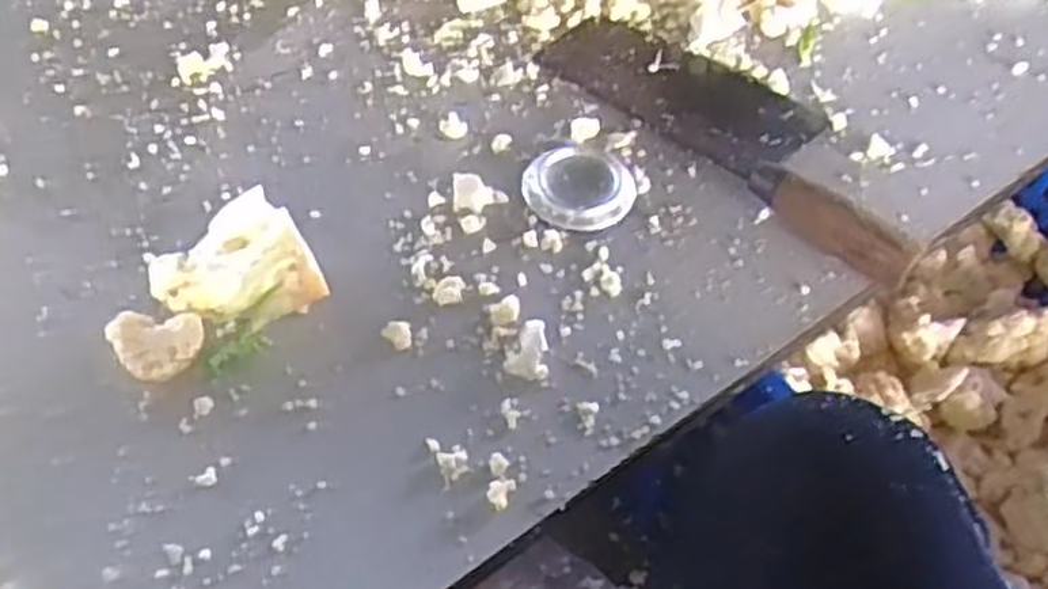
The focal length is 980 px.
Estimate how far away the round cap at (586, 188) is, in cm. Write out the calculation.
Opposite edges: (521, 188), (637, 188)
True span ~ 6.6 cm
Apparent span = 637 - 521 = 116 px
Distance = focal length * true span / apparent span = 980 * 6.6 / 116 = 55.8 cm
